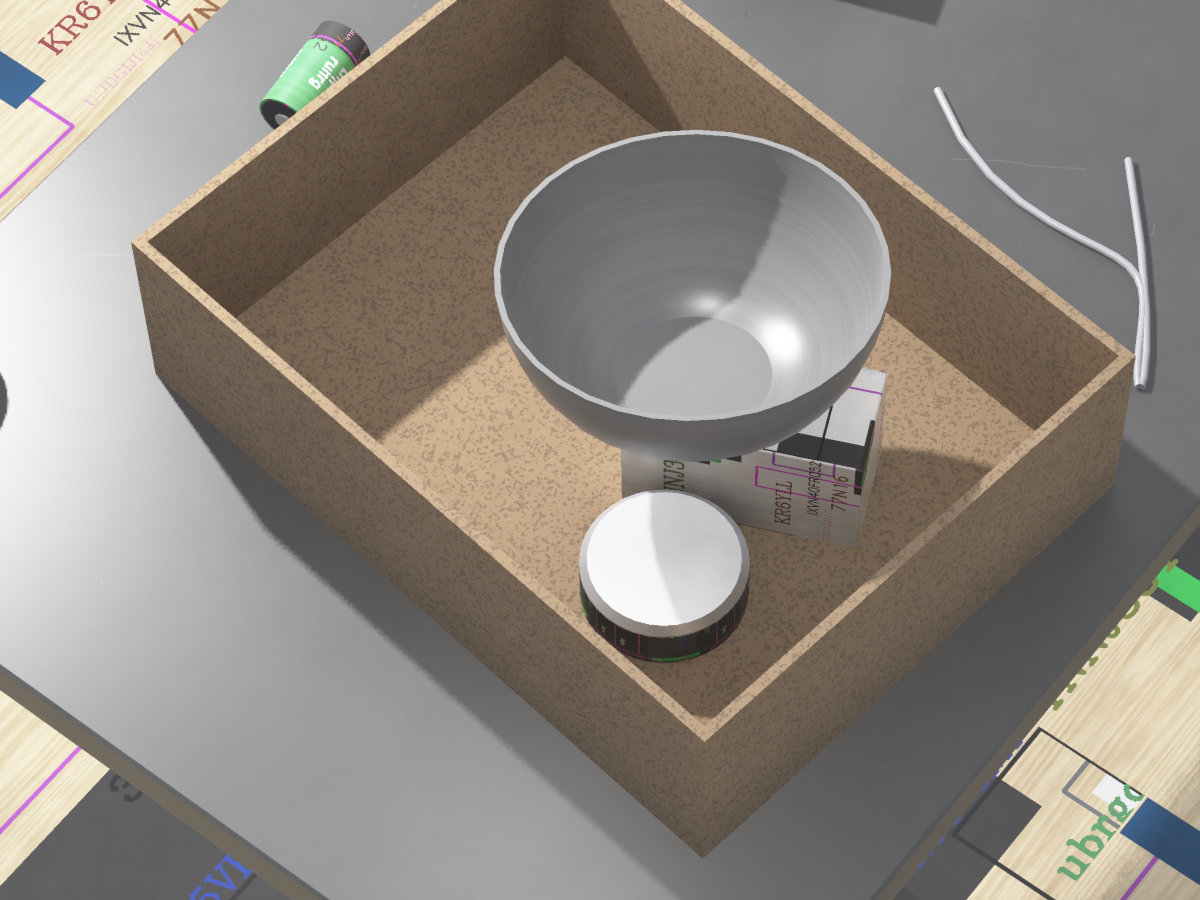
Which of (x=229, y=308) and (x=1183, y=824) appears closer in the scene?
(x=229, y=308)

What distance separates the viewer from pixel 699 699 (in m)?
2.111

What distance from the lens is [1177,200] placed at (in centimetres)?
227.1

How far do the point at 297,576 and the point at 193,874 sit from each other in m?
0.932

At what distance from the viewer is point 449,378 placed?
2.214 m

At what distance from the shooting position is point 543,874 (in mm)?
2064

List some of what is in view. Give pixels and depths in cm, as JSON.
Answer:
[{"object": "can", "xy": [664, 576], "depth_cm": 210.8}, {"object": "bowl", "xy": [692, 292], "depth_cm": 214.3}]

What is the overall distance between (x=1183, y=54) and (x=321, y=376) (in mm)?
508

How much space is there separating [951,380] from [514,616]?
0.298 m

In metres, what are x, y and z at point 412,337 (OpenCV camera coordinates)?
(-0.098, -0.059, 2.227)

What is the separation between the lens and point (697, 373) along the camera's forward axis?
2.112 metres

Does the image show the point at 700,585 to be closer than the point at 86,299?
Yes

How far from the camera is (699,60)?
86.96 inches

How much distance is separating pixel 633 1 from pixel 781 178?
0.528ft

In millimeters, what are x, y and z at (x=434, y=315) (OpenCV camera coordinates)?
(-87, -71, 2235)

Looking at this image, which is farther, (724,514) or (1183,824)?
(1183,824)

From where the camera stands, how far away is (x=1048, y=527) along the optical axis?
7.025ft

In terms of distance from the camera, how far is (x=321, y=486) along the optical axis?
2139 millimetres
